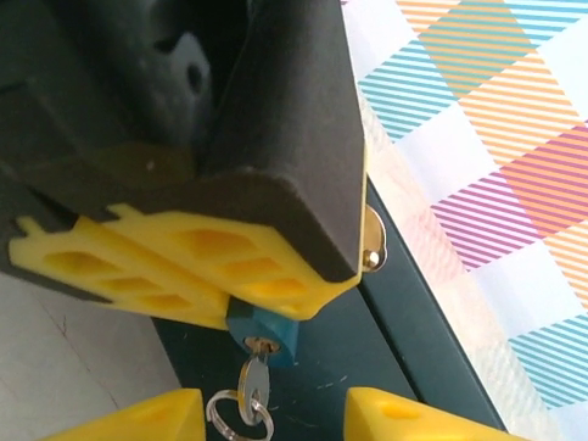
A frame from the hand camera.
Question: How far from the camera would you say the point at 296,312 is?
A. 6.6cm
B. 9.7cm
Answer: B.

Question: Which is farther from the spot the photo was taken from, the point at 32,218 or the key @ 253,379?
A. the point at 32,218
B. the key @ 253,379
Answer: B.

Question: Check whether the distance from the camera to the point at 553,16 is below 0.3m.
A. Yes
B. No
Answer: B.

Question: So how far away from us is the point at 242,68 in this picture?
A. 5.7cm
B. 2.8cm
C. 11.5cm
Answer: A.

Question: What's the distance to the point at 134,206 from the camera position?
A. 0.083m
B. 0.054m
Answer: B.

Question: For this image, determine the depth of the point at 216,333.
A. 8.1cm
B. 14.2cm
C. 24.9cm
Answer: B.

